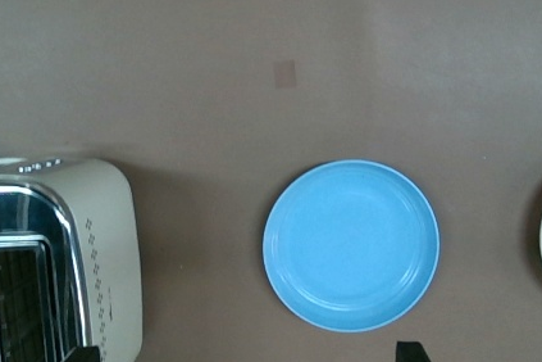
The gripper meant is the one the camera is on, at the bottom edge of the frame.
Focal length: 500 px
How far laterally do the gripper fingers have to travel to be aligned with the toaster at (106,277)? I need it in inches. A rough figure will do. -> 6in left
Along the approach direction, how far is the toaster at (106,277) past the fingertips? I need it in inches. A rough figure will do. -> 11in
